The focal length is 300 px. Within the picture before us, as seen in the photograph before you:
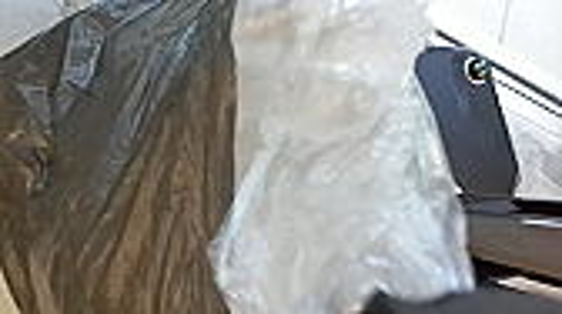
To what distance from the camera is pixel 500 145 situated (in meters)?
0.572

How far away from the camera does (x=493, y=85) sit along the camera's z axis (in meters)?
0.583

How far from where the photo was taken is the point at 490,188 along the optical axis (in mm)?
561

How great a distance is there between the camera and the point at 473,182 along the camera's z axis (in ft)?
1.815

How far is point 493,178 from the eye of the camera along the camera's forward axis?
1.846 ft

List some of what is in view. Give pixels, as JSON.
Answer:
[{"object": "trash bag", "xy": [125, 168]}]
